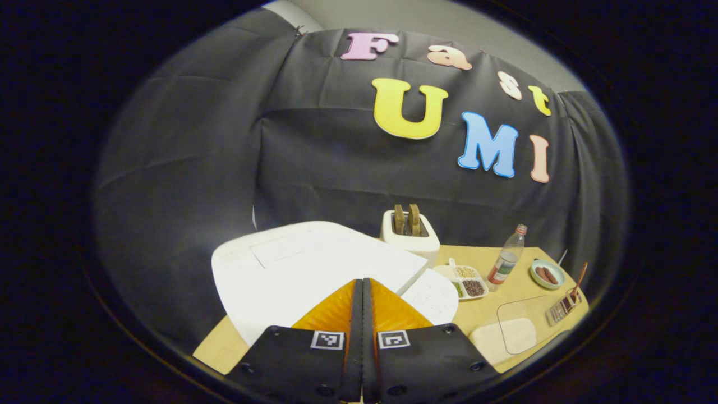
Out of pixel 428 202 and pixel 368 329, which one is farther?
pixel 428 202

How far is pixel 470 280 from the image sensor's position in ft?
1.42

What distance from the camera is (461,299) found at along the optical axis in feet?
1.21

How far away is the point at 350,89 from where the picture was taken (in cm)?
64.1

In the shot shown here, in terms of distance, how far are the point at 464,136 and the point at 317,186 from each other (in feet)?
2.36

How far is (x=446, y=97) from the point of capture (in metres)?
0.61

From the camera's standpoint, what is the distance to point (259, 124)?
0.70 m

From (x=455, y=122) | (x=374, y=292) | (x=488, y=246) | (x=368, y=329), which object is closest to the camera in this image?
(x=368, y=329)

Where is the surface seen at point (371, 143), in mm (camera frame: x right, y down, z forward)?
(44, -288, 701)

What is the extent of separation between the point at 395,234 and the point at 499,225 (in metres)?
0.76

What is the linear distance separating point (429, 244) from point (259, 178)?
2.669ft

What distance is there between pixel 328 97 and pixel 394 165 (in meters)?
0.46

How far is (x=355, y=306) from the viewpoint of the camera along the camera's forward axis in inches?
3.93

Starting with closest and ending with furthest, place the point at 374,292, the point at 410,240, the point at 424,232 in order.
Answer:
the point at 374,292
the point at 410,240
the point at 424,232

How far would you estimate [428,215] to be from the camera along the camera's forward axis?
0.78 meters

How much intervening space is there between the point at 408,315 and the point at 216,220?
83.7 centimetres

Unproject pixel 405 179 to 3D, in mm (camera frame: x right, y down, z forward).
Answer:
(190, -123, 742)

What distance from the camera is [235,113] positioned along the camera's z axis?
0.54m

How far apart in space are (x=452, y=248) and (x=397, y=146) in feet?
1.78

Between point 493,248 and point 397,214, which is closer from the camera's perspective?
point 397,214

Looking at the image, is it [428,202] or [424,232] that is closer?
[424,232]

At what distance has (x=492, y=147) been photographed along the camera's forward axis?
0.65 m

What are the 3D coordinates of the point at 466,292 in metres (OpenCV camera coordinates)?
(0.298, 0.280, 0.381)
